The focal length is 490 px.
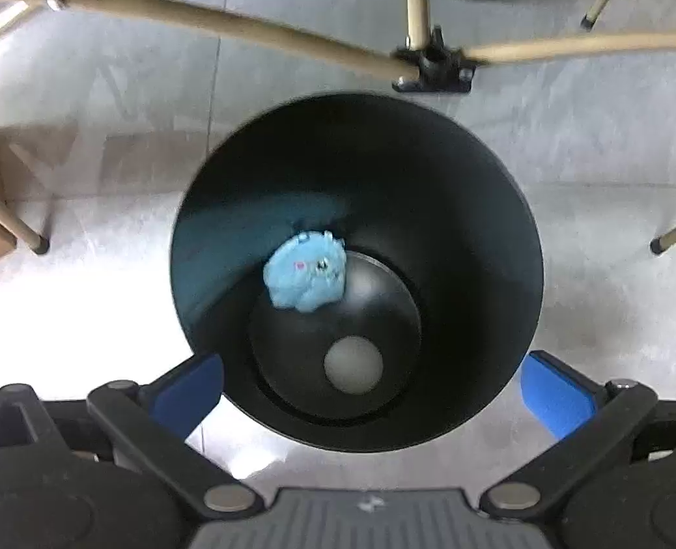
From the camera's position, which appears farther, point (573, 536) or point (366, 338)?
point (366, 338)

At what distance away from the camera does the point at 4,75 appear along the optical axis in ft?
1.992

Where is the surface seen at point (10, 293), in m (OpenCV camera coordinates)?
(-0.420, 0.033, 0.518)

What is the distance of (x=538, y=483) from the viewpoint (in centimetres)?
6.4

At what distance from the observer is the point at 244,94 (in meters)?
0.613

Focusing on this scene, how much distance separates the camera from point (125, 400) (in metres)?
0.090

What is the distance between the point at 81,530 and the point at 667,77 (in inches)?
38.48

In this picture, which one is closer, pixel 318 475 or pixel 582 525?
pixel 582 525

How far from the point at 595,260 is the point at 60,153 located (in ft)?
2.418

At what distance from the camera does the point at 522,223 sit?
288mm

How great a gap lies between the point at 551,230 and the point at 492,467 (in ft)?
1.006

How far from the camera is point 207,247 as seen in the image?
1.059ft

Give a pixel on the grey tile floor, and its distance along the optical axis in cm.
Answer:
(605, 141), 62.9 cm

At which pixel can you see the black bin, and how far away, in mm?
[443, 166], 336 mm

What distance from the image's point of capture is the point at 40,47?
0.624 meters

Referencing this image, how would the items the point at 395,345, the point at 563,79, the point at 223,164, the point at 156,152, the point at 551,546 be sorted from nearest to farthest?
the point at 551,546, the point at 223,164, the point at 395,345, the point at 156,152, the point at 563,79

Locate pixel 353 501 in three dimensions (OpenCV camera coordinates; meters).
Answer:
(0.002, 0.031, 0.062)

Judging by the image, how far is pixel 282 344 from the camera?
1.707ft

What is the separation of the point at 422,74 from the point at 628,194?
506 millimetres
